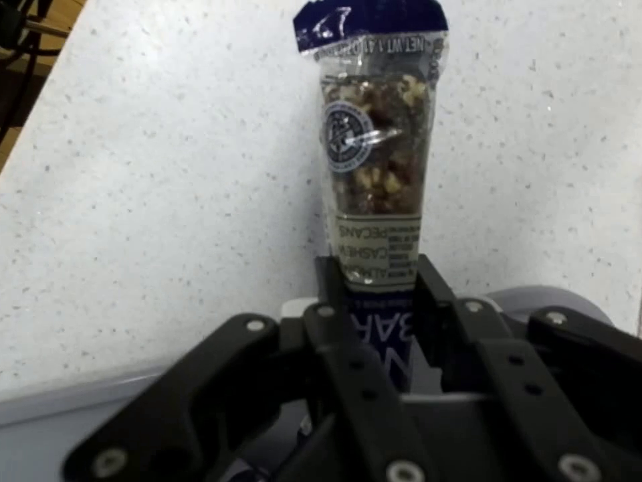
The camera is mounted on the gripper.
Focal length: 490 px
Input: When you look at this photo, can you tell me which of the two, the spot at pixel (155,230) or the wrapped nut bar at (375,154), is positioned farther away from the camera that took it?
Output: the spot at pixel (155,230)
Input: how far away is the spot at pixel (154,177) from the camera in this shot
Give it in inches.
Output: 9.0 inches
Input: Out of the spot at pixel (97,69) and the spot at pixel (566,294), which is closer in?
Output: the spot at pixel (97,69)
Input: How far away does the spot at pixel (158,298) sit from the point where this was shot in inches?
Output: 9.5 inches
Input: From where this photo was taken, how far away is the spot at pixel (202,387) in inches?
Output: 3.8 inches
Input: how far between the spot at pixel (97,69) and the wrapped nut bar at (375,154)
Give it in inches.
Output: 5.6 inches
